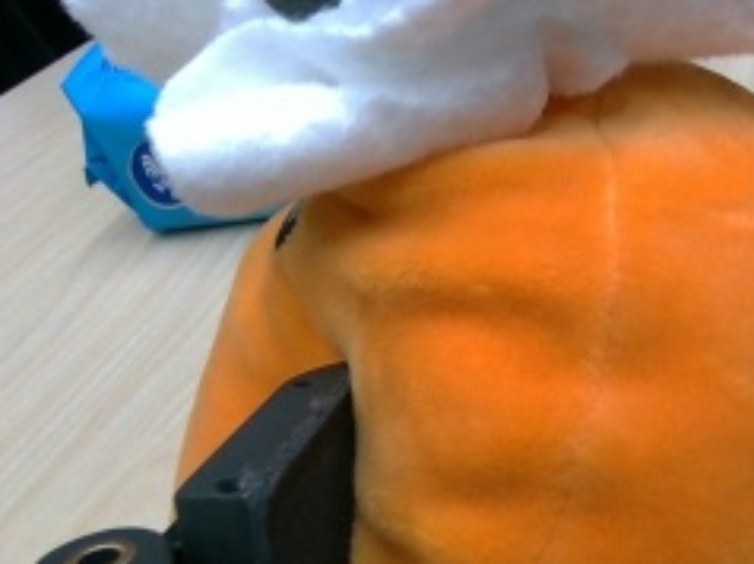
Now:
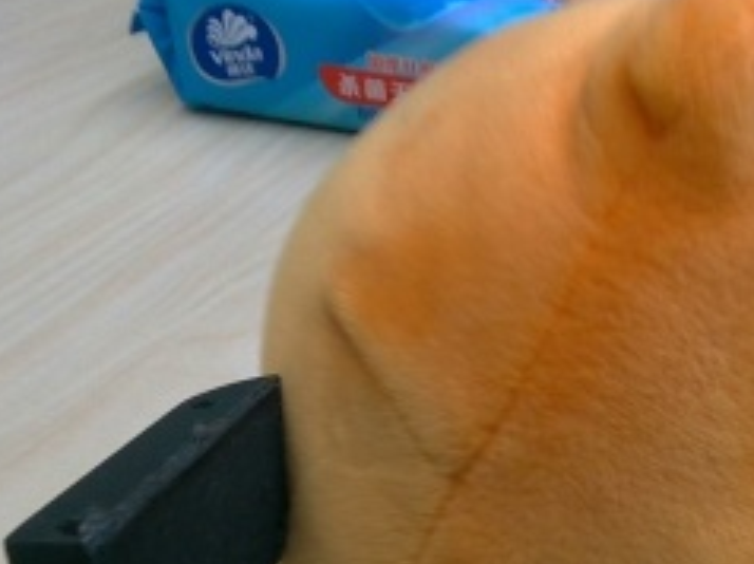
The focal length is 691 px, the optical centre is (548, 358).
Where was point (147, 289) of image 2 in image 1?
[125, 419]
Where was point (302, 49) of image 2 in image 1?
hidden
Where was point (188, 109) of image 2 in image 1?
[157, 235]
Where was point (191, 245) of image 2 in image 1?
[161, 367]
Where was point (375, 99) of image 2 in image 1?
hidden
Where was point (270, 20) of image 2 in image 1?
hidden
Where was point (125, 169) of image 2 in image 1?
[108, 308]
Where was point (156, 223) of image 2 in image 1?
[133, 353]
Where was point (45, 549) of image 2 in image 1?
on the gripper
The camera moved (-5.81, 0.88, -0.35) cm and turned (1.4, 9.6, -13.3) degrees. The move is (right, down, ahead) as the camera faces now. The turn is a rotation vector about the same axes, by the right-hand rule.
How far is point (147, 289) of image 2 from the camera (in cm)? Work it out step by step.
Same point in image 1: (125, 419)
Lens distortion: small
With the camera's turn undone = (125, 419) rotated by (-1.4, -9.6, 13.3) degrees = (-59, 318)
Shift in x = -59 - 147 = -206 px
Pixels from centre = -59 - 548 = -607 px
Depth = (focal length * move right - pixels from centre * move ahead) / shift = (691 * (-5.81) - (-607) * (-0.35)) / (-206) = (-4014.71 - 212.45) / (-206) = -4227.16 / (-206) = 20.5 cm
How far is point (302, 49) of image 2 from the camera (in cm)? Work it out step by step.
Same point in image 1: hidden, so can't triangulate
Estimated depth ~ 24.6 cm
